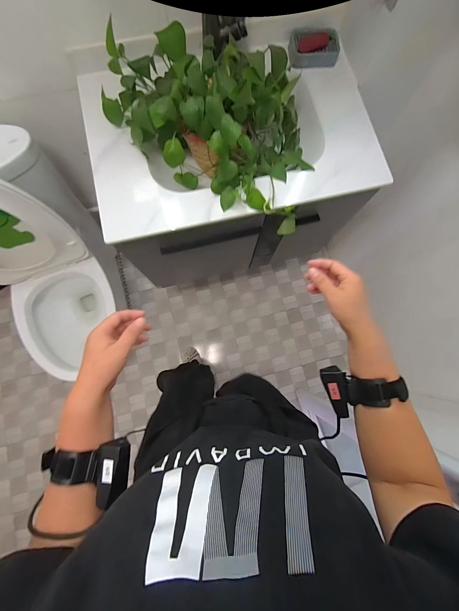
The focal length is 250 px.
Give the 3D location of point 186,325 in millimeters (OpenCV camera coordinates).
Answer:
(-233, 111, 1368)

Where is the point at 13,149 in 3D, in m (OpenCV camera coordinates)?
(-0.596, -0.430, 0.697)

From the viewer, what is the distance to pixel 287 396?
52.14 inches

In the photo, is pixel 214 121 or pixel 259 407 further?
pixel 214 121

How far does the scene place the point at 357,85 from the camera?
2.114ft

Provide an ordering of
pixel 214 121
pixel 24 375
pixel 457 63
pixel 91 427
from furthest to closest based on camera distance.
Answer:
1. pixel 24 375
2. pixel 457 63
3. pixel 214 121
4. pixel 91 427

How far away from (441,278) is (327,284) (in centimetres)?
66.7

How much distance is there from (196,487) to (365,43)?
3.032ft

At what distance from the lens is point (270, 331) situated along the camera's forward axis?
1.382 m

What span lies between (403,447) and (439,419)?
663mm

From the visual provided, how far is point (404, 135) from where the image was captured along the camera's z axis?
787 millimetres

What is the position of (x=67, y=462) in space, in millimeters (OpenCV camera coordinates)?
(-191, 186, 298)

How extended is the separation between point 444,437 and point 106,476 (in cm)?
91.6

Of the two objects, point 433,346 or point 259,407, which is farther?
point 433,346

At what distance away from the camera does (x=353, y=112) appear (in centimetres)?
62.9

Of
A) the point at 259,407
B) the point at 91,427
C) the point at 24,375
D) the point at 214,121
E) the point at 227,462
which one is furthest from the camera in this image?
the point at 24,375

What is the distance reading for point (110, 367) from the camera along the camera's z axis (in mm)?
331

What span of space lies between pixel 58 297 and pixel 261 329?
0.975 metres

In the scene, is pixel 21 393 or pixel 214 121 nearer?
pixel 214 121

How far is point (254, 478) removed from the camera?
229 millimetres

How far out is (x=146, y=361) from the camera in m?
1.344

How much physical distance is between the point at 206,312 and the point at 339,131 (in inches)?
38.43

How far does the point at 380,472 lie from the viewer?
32.7 centimetres
